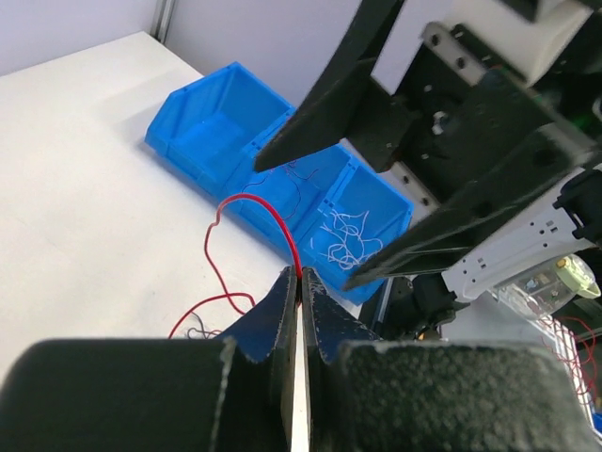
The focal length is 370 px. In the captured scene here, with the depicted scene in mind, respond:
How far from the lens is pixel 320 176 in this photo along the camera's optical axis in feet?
2.552

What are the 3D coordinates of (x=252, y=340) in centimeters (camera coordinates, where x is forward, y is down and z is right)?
(7.6, 2.2, -1.0)

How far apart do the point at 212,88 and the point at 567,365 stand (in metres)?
1.031

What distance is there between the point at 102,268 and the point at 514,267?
569 mm

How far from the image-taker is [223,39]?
812mm

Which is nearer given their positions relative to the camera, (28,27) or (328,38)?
(28,27)

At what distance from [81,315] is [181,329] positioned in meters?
0.119

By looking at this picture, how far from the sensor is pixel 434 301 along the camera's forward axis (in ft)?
1.976

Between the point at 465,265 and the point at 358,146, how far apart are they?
39.6 centimetres

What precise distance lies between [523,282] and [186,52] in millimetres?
978

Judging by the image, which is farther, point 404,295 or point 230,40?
point 230,40

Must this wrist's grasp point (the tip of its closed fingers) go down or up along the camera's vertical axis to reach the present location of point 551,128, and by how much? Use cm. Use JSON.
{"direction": "up", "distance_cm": 6.1}

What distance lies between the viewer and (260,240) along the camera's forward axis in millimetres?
640

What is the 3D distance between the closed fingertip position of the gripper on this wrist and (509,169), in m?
0.106

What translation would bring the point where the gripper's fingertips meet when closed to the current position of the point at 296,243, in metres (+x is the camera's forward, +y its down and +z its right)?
(0.453, 0.002, -0.009)

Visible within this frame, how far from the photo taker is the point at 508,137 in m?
0.178

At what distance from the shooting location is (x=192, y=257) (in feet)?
1.830

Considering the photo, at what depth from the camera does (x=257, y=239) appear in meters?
0.639

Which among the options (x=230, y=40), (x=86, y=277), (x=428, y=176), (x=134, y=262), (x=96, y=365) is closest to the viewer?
(x=96, y=365)

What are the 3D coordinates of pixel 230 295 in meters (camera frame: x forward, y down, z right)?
(0.554, 0.095, -0.109)

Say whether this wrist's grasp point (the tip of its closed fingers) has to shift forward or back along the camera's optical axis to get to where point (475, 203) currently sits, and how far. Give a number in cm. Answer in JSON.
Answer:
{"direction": "forward", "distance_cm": 2.5}

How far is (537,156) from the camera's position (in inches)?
6.19

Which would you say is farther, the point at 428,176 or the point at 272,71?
the point at 272,71

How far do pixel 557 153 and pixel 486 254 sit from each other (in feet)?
1.437

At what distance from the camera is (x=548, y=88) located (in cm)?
20.0

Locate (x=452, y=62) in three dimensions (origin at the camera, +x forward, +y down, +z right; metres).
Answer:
(0.192, -0.088, 0.078)

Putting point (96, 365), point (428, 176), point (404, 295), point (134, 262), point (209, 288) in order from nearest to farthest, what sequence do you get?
point (96, 365) < point (428, 176) < point (134, 262) < point (209, 288) < point (404, 295)
